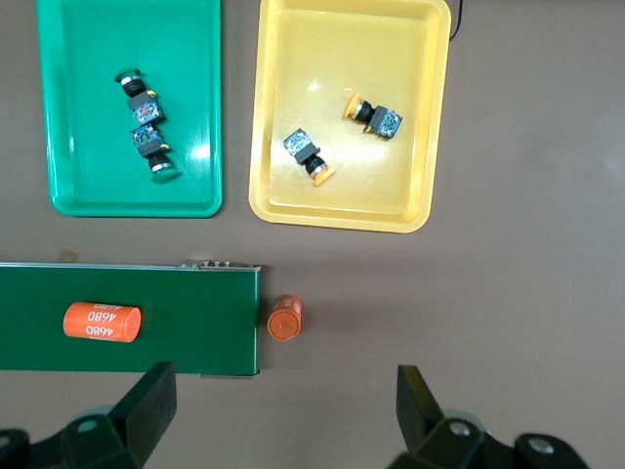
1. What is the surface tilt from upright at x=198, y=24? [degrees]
88
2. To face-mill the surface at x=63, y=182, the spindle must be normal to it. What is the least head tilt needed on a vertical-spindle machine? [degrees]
58
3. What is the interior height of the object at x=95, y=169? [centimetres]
2
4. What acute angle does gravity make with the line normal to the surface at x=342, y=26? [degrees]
1
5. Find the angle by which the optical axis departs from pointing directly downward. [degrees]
6
